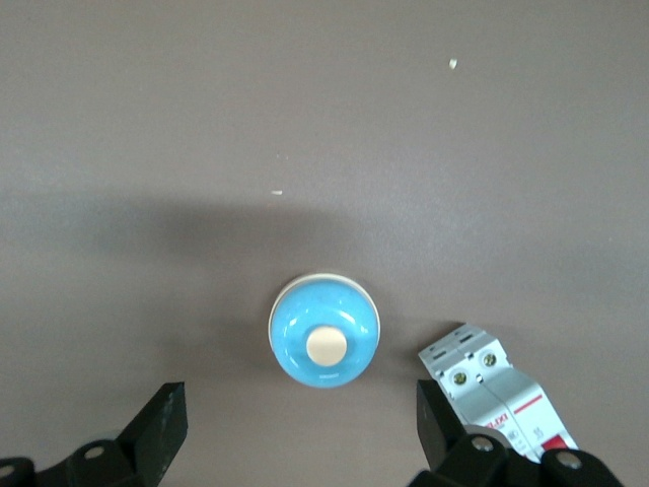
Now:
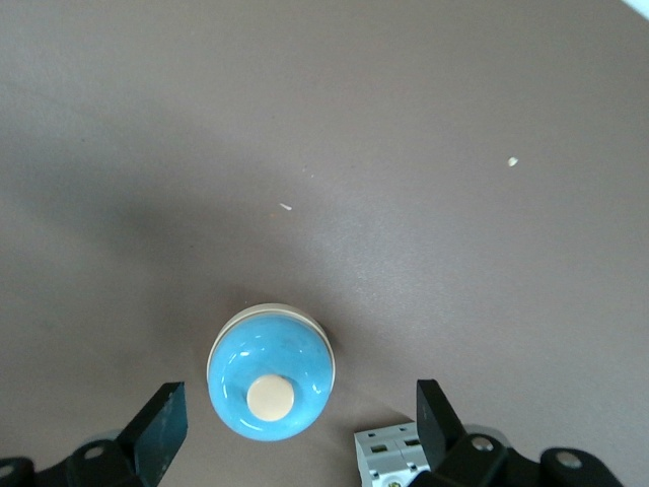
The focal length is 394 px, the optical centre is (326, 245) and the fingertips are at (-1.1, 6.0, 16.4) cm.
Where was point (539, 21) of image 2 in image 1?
out of view
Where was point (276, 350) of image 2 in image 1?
[318, 308]
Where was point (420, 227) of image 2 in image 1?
[397, 158]
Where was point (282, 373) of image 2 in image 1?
[329, 324]
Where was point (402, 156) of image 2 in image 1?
[354, 105]
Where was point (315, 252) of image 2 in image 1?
[318, 218]
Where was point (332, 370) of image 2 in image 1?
[373, 309]
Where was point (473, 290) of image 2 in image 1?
[467, 190]
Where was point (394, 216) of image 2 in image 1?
[370, 158]
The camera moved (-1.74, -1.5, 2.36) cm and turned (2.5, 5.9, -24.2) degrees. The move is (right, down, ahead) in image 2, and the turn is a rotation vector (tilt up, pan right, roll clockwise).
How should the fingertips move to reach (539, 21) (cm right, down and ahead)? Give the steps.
Same point in image 1: out of view, so can't triangulate
Depth ~ 21.5 cm
Right of the camera ~ 11.8 cm
Down from the camera ~ -12.4 cm
From the fingertips = (right, down, depth) - fingertips = (11.8, -12.4, 21.5) - (-1.1, 6.0, 16.4) = (12.9, -18.4, 5.1) cm
Is that point where the fingertips would close? no
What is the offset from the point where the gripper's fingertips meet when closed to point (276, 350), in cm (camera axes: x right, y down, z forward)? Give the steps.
Same point in image 1: (318, 308)
Lens distortion: small
Corrected for the turn = (318, 308) rotated by (-2.5, -5.9, 24.2) degrees = (249, 308)
Parallax in y = 308 - 350 = -42 px
Pixels from centre = 308 - 245 = 63 px
Depth = (focal length * move down - pixels from centre * move ahead) / parallax = (394 * (-1.5) - 63 * 2.36) / (-42) = (-591 - 148.68) / (-42) = -739.68 / (-42) = 17.6 cm
Right of the camera = (x - centre x) * depth / focal length = (276 - 326) * 17.6 / 394 = -2.2 cm
Down from the camera = (y - centre y) * depth / focal length = (350 - 245) * 17.6 / 394 = 4.7 cm
From the fingertips = (right, down, depth) - fingertips = (-2.2, 4.7, 17.6) - (-1.1, 6.0, 16.4) = (-1.1, -1.3, 1.2) cm
Is that point where the fingertips would close? maybe
